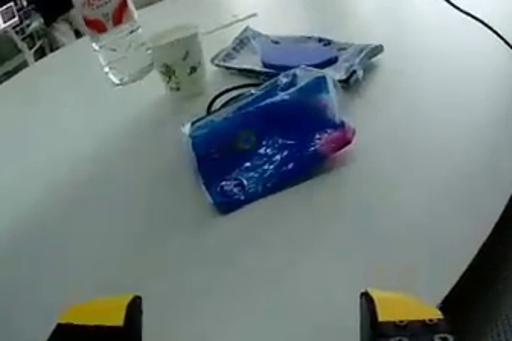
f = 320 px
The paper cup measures 0.060 metres across.
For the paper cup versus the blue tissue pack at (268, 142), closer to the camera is the blue tissue pack.
